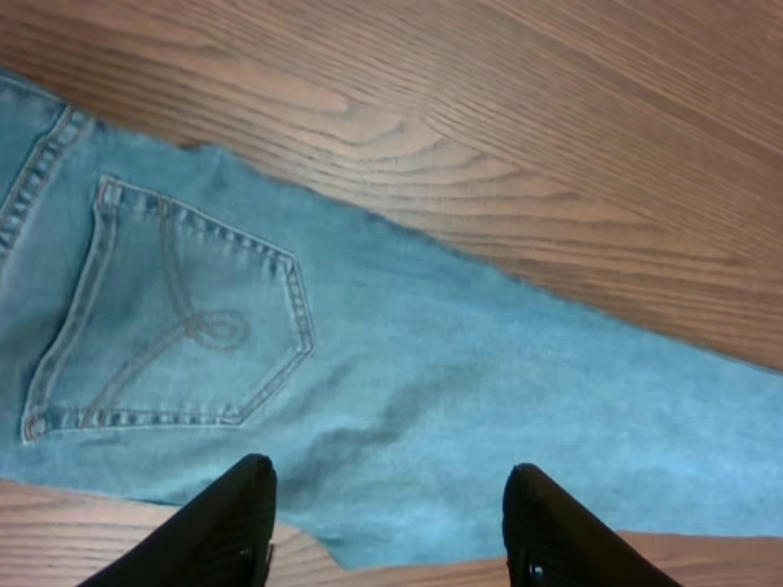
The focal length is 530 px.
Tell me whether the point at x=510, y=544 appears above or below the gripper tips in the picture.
In the picture, the point at x=510, y=544 is below the gripper tips.

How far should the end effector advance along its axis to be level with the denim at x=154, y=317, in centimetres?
About 18.8 centimetres.

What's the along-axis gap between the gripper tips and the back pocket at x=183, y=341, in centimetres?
Around 18.9 centimetres to go.

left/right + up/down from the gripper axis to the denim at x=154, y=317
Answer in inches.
The sideways and vertical offset from the gripper's axis to the denim at x=154, y=317 is 5.3 inches to the left and 2.7 inches down.

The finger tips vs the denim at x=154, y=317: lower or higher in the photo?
The finger tips are lower in the photo.

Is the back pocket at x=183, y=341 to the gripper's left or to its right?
Easy: left.

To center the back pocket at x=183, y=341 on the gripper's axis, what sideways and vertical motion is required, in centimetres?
It's 12.0 centimetres to the left and 8.5 centimetres down.

